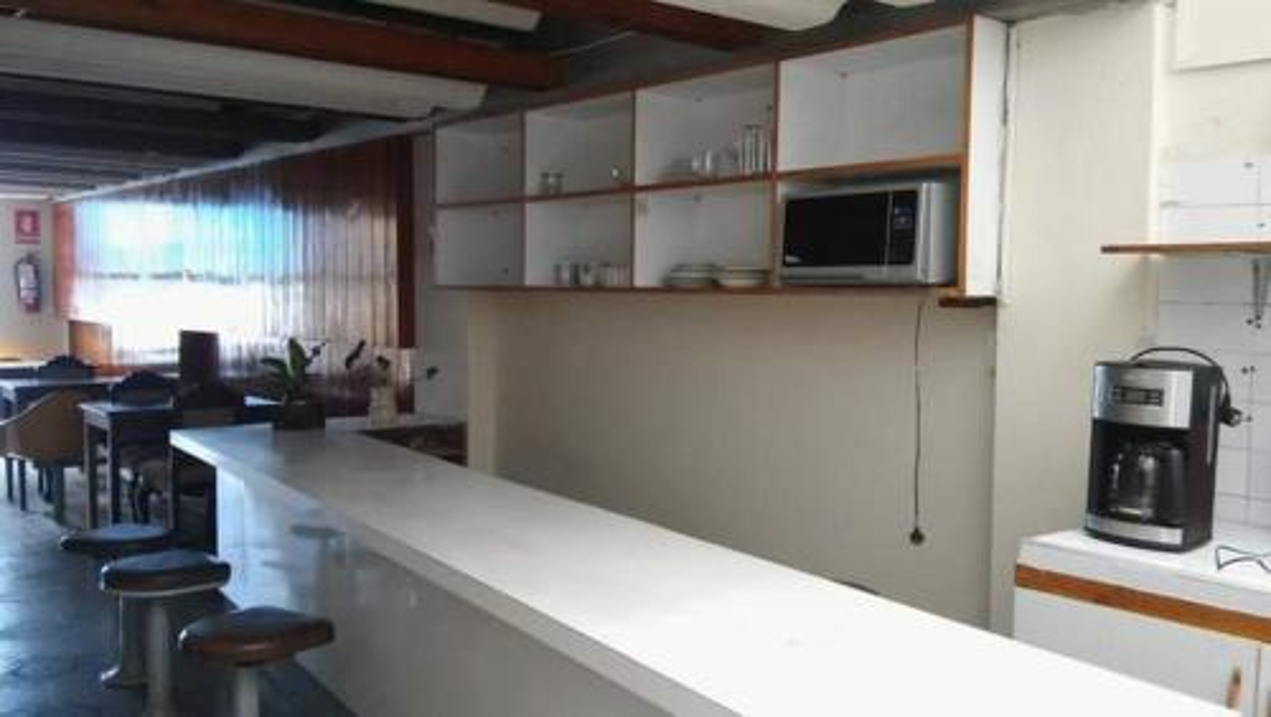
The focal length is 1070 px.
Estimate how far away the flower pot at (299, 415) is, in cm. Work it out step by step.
Endpoints: (274, 416), (324, 416)
Actual size: about 21.0 cm
Size in the image = 324 - 274 = 50 px
Distance from the camera = focal length * actual size / size in the image = 1070 * 21.0 / 50 = 449.4 cm
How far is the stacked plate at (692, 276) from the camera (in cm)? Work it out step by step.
Endpoints: (663, 278), (715, 278)
Actual size: about 17.7 cm
Size in the image = 715 - 663 = 52 px
Distance from the camera = focal length * actual size / size in the image = 1070 * 17.7 / 52 = 364.2 cm
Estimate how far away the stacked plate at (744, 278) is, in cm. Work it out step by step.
Endpoints: (715, 278), (767, 278)
Actual size: about 16.9 cm
Size in the image = 767 - 715 = 52 px
Distance from the camera = focal length * actual size / size in the image = 1070 * 16.9 / 52 = 347.8 cm
